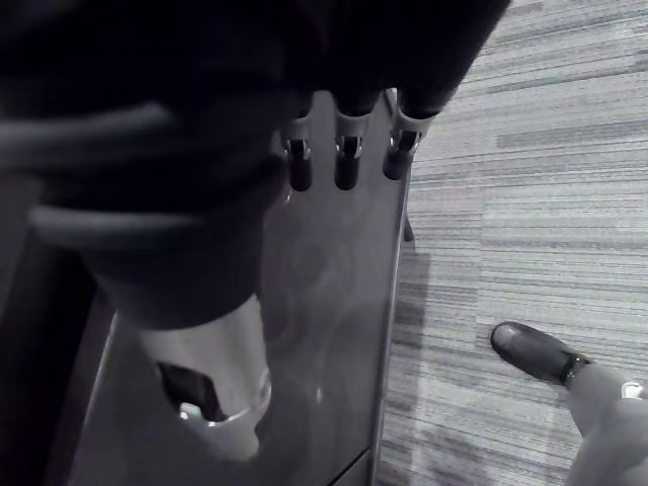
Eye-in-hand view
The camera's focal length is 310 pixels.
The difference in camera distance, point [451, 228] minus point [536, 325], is 4.8 in.
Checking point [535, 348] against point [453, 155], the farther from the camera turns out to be point [453, 155].
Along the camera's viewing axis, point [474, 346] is 22.9 in out.
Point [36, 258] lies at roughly 3.3 in from the camera.
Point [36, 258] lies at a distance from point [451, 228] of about 27.7 in.
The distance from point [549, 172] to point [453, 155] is 7.7 in.
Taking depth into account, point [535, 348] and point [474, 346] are 3.9 in apart.
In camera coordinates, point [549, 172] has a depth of 24.5 in.
